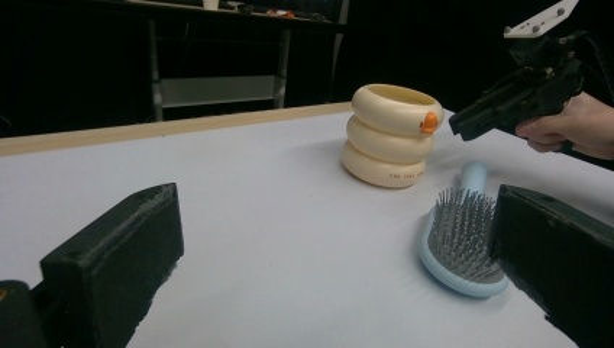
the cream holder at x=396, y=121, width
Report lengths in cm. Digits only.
9.6
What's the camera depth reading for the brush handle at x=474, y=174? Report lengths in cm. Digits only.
37.4
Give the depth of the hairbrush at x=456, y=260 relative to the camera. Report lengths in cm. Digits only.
23.9
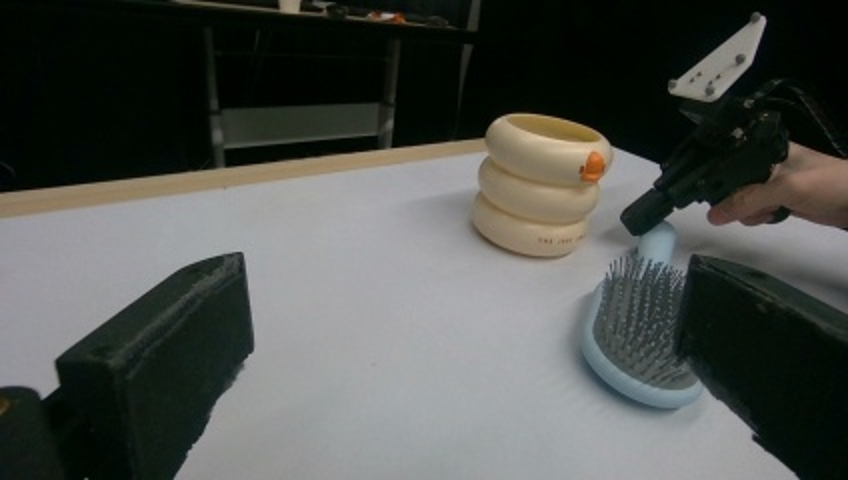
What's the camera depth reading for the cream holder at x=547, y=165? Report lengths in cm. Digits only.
32.0
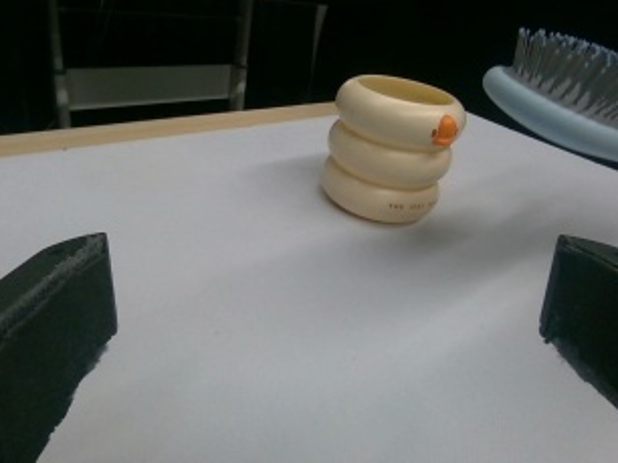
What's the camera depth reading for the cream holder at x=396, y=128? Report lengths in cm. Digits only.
31.4
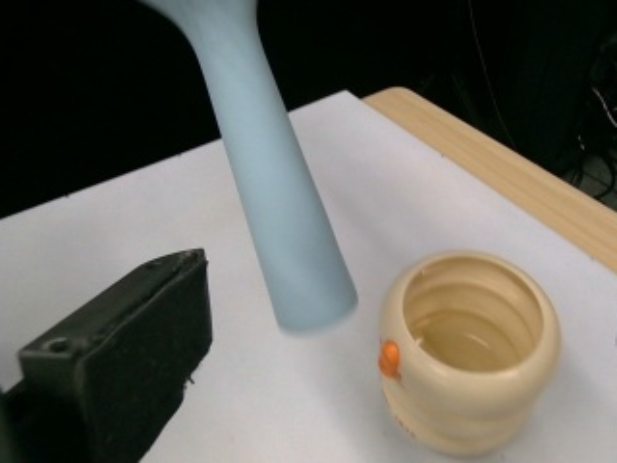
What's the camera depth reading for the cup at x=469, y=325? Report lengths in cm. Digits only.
28.6
